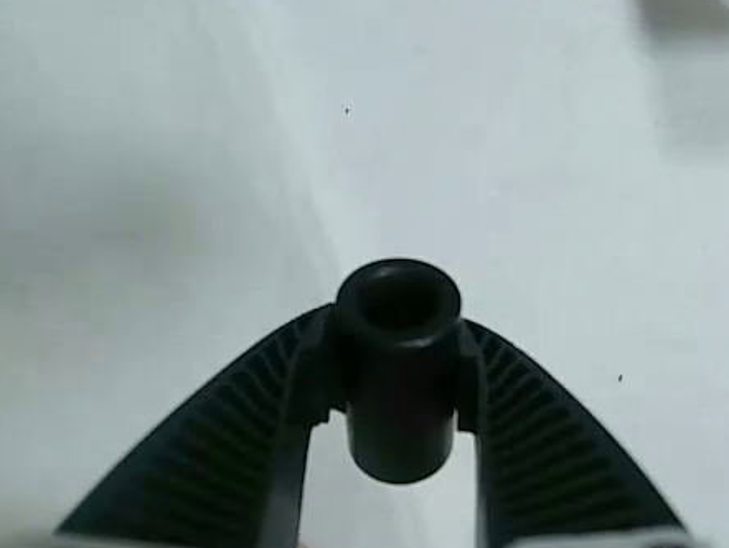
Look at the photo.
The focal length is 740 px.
How far is the spot at column 81, row 347 from the single black sleeve located at column 399, row 368, in inches?
4.8 inches.
Judging by depth only, is the spot at column 325, row 210 nearer to the viewer than the single black sleeve located at column 399, row 368? Reply YES or NO.
NO.
How far back from the lens is the spot at column 165, row 274, in inches?
8.2 inches.
depth from camera for the spot at column 60, row 99
Use inches.
7.8 inches.
